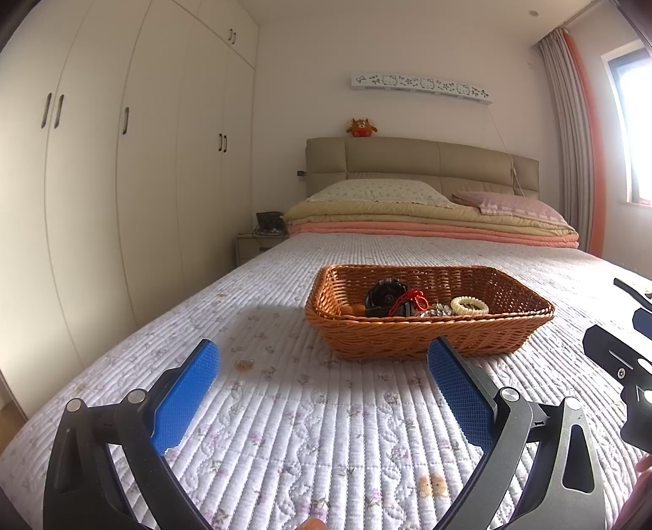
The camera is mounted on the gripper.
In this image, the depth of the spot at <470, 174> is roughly 159 cm.
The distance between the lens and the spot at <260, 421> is 18 cm.
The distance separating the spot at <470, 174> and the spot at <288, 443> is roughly 196 cm.
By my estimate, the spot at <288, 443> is 16 cm from the camera.
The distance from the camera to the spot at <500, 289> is 32 cm.
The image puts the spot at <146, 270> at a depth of 99 cm.
